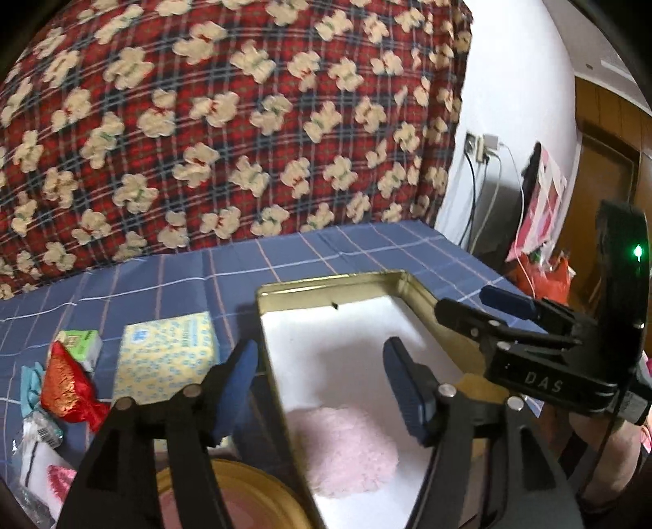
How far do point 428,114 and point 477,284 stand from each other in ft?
1.397

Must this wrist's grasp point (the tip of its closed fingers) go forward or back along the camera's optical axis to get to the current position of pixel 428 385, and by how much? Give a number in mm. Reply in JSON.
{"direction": "back", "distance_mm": 56}

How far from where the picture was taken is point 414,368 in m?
0.086

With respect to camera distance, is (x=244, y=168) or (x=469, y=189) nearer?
(x=244, y=168)

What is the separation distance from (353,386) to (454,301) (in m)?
0.124

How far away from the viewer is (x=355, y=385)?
21.7cm

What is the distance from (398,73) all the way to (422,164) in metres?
0.249

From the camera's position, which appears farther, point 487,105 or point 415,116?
point 487,105

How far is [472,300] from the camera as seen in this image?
0.360 meters

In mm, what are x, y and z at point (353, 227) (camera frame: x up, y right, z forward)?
(114, 76, 545)

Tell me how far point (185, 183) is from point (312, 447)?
0.391 metres

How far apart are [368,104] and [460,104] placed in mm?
279

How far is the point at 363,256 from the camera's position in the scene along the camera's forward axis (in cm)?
44.6

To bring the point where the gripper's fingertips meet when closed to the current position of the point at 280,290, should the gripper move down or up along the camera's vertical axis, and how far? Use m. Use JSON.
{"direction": "up", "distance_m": 0.022}

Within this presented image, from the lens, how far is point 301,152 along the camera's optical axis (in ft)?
1.356

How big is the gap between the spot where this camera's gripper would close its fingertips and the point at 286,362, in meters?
0.112

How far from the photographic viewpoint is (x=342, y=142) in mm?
432

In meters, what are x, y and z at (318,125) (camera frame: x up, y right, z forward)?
(0.279, -0.001, 0.395)

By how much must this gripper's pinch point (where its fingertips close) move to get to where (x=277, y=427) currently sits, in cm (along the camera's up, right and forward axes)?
(-9.0, -3.4, 5.0)

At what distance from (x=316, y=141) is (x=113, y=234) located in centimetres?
39.9

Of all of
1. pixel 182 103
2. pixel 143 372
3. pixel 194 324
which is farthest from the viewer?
pixel 182 103

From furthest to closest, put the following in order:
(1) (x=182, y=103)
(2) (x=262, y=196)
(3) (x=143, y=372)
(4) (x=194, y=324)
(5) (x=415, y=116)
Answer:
1. (5) (x=415, y=116)
2. (2) (x=262, y=196)
3. (1) (x=182, y=103)
4. (4) (x=194, y=324)
5. (3) (x=143, y=372)

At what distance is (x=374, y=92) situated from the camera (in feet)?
1.273

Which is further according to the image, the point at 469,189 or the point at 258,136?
the point at 469,189

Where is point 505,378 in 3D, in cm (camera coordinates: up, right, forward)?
(-4.9, 9.0, 8.9)

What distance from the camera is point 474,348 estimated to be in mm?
212

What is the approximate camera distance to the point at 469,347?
0.717 ft
